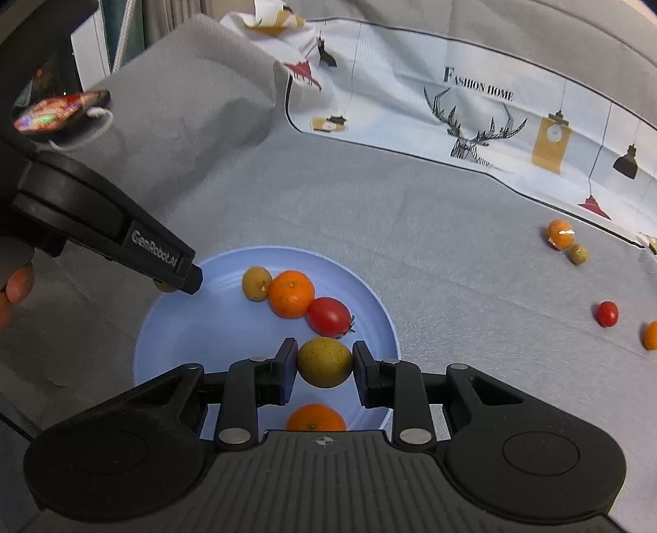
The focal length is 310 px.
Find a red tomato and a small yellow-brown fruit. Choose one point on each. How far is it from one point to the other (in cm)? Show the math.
Red tomato: pixel (329, 317), depth ≈ 22.8 cm
Small yellow-brown fruit: pixel (256, 283), depth ≈ 24.7 cm
Gap across the image ≈ 6.5 cm
Depth gap = 24.7 − 22.8 = 1.9 cm
Total distance = √(gap across the image² + depth gap²) = √(6.5² + 1.9²) = 6.8 cm
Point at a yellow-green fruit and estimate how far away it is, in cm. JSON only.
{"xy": [325, 368], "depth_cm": 12.5}
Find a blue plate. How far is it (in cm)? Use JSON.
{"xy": [173, 328], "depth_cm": 22.7}
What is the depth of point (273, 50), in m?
0.372
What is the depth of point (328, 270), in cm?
26.0
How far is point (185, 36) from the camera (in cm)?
26.6
